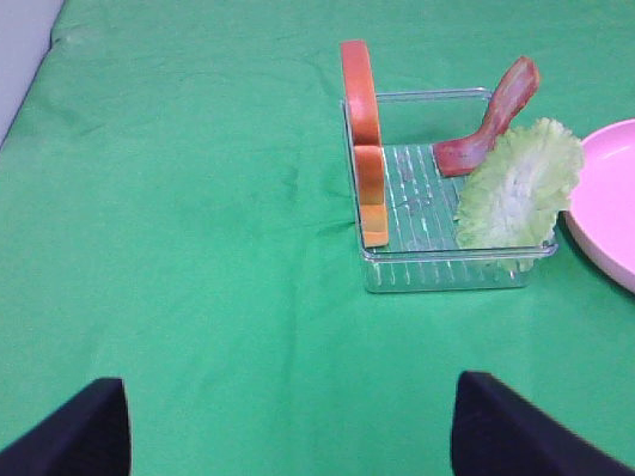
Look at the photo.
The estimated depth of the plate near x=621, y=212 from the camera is 0.48 m.
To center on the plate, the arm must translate right.
